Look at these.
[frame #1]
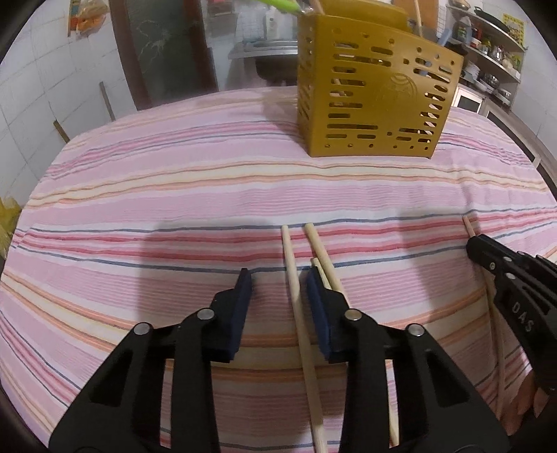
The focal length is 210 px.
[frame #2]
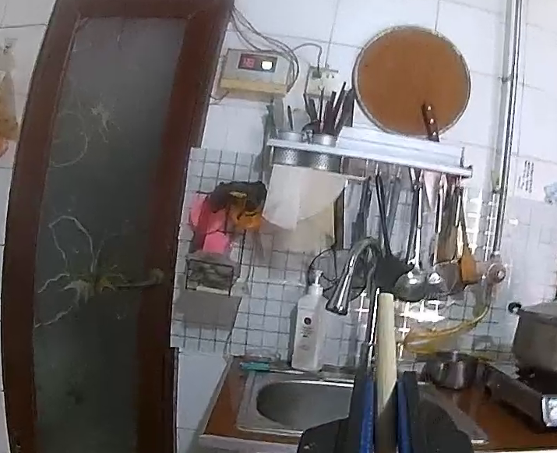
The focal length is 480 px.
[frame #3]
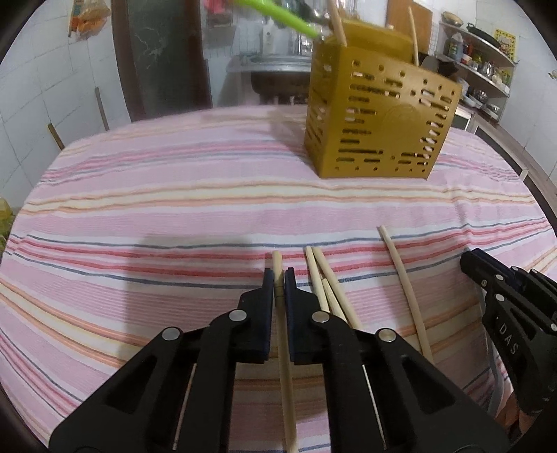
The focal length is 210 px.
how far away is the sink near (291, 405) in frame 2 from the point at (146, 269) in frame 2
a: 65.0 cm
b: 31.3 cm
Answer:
a: 65.0 cm
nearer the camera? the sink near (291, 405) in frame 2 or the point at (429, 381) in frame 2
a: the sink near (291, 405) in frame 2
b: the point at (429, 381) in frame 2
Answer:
a: the sink near (291, 405) in frame 2
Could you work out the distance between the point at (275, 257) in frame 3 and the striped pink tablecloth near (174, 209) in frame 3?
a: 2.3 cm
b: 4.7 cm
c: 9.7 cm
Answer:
c: 9.7 cm
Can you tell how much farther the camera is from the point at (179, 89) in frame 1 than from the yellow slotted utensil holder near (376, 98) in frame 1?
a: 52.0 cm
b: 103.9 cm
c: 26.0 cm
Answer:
b: 103.9 cm
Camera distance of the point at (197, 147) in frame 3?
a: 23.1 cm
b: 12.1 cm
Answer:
a: 23.1 cm
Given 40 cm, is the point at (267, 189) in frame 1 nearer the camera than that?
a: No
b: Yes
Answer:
b: Yes
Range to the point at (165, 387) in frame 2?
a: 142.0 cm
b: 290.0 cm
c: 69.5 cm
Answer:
a: 142.0 cm
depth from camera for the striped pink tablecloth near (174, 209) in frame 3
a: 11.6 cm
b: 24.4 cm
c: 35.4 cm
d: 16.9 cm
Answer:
d: 16.9 cm
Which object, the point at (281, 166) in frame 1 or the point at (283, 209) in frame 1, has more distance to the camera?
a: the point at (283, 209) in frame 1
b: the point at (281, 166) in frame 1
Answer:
b: the point at (281, 166) in frame 1
